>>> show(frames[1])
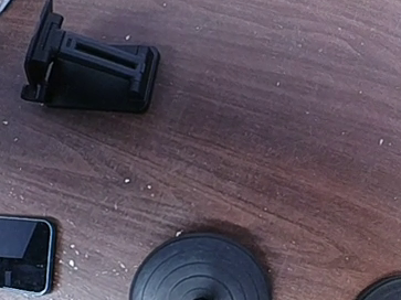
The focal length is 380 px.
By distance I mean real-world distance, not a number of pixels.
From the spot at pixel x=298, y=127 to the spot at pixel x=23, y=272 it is 0.283 m.
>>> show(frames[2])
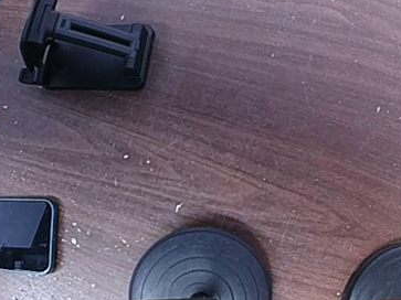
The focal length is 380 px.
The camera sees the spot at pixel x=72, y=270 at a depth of 0.314 m.
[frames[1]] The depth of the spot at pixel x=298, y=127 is 0.321 m.
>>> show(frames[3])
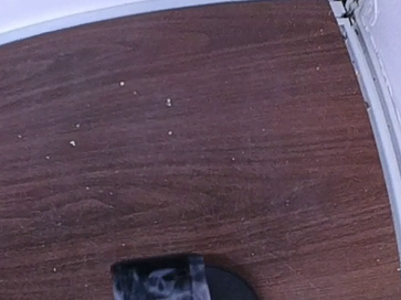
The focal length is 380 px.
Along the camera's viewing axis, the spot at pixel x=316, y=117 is 0.392 m out.
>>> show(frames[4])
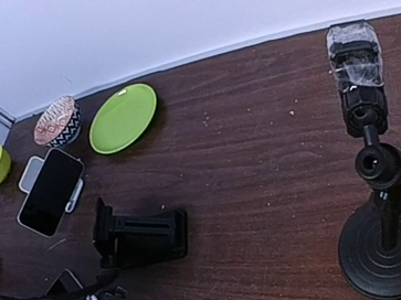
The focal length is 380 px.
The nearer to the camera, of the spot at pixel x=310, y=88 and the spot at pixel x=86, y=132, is the spot at pixel x=310, y=88.
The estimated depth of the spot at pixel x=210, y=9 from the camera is 0.607 m.
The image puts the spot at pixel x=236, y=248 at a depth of 0.441 m.
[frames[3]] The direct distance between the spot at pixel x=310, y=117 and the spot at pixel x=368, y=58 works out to 0.159 m.
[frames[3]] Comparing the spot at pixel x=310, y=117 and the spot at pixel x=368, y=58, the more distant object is the spot at pixel x=368, y=58.
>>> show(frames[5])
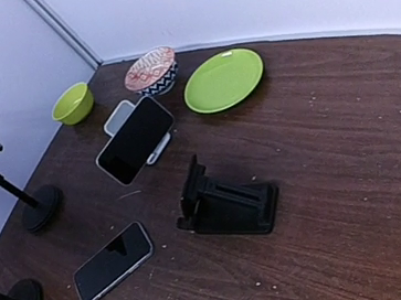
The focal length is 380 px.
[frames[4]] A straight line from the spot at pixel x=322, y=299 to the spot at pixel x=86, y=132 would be 0.558 m long.
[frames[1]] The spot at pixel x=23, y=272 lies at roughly 0.308 m from the camera.
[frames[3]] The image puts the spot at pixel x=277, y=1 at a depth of 0.445 m.
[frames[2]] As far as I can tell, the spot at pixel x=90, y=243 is 0.318 m from the camera.
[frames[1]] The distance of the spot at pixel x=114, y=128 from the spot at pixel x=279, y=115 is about 0.151 m.
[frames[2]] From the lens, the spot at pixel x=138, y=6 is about 0.372 m away.
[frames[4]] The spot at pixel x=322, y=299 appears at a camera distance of 0.359 m.
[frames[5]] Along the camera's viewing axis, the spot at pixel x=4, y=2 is 0.811 m out.
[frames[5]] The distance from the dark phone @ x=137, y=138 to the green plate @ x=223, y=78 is 0.189 m.
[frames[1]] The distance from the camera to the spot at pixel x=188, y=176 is 0.322 m.
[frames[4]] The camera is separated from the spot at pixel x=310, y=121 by 0.485 m.
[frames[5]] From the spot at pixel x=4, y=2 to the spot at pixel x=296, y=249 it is 0.874 m.
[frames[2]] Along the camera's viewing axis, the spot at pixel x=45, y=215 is 0.324 m out.
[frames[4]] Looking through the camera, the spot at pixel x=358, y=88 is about 0.191 m away.
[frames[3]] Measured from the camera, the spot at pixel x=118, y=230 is 0.358 m away.
